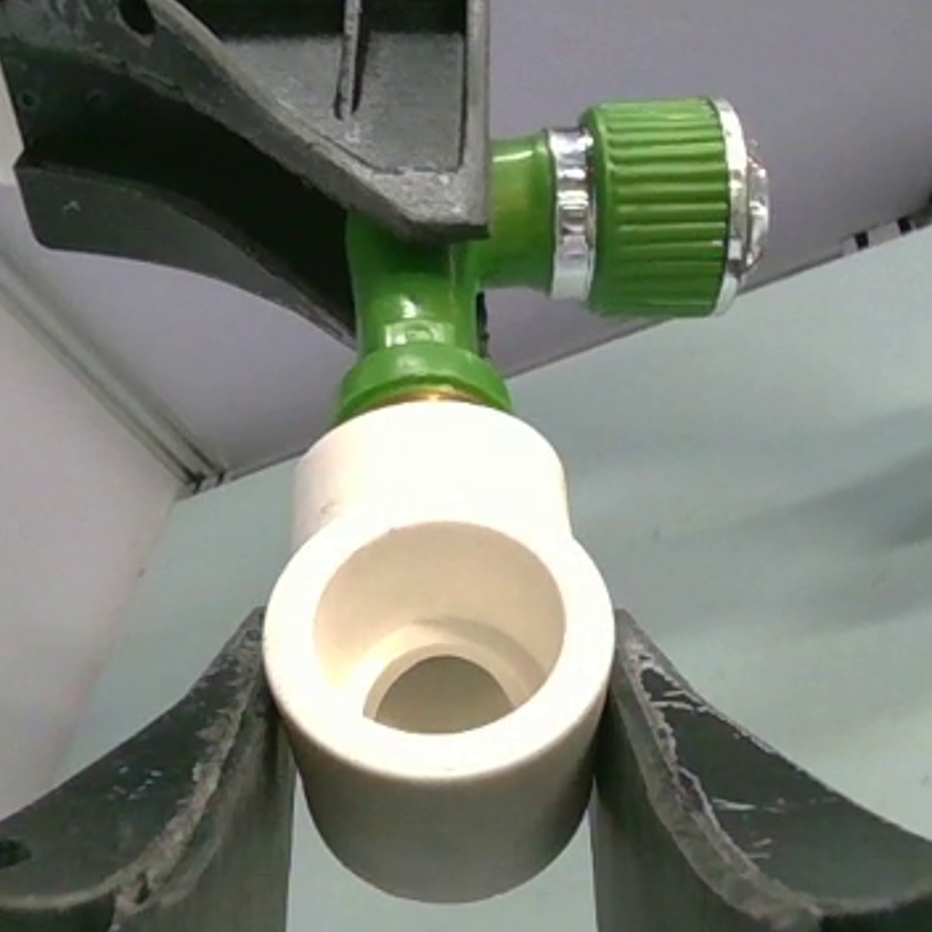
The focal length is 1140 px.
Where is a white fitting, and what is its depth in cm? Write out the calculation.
Location: (440, 623)
Opposite edges: (394, 893), (479, 405)
Apparent span = sqrt((479 - 394)^2 + (893 - 405)^2) = 495 px
Real span ≈ 5.8 cm
Distance = focal length * real span / apparent span = 1140 * 5.8 / 495 = 13.4 cm
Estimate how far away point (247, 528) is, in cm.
96.7
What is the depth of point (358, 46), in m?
0.196
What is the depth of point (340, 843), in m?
0.117
